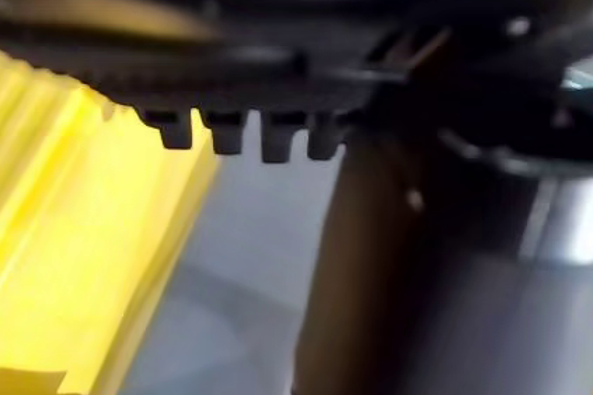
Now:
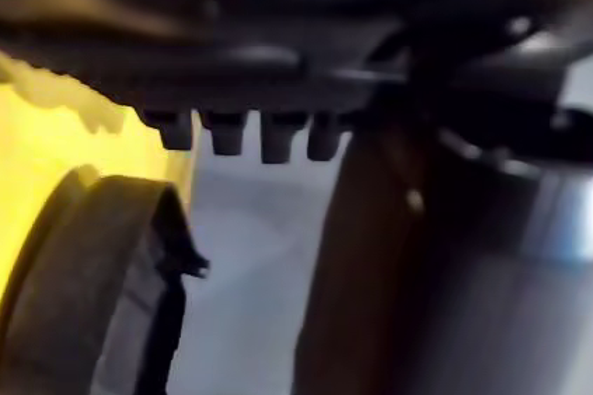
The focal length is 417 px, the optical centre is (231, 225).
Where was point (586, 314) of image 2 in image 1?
on the gripper
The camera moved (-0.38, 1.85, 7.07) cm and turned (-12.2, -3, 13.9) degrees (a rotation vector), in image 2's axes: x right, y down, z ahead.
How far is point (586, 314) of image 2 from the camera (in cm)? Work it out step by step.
Match in image 1: it moves with the camera, so can't triangulate
Depth by eye ≈ 4.7 cm
